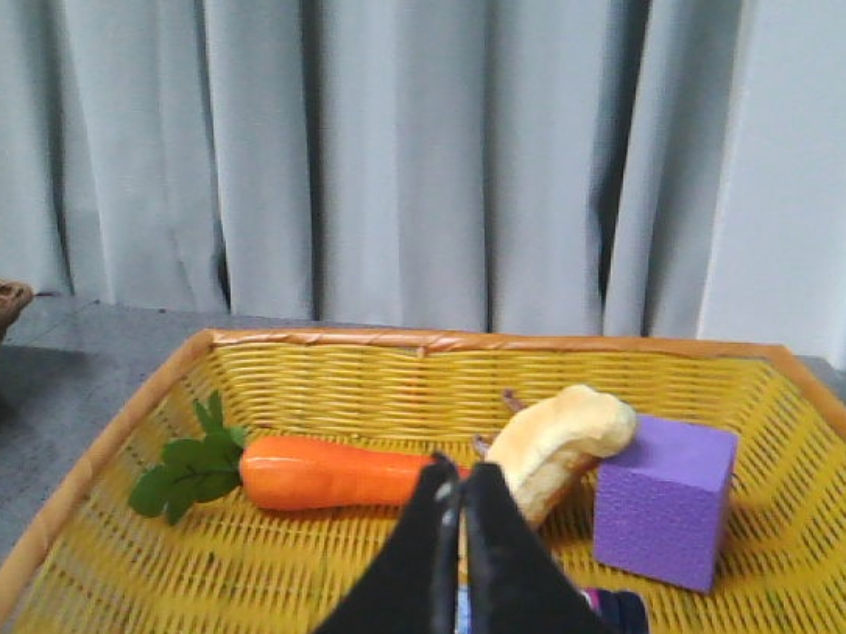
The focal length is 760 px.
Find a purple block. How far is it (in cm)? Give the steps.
Location: (661, 507)
Edge pixels: (646, 575), (676, 422)
Span in pixels = √((676 - 646)² + (575 - 422)²) = 156 px
True span ≈ 8.1 cm
Depth = focal length × true span / span in pixels = 760 × 8.1 / 156 = 39.5 cm
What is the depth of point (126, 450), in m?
0.396
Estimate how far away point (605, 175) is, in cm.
64.1
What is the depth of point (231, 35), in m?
0.605
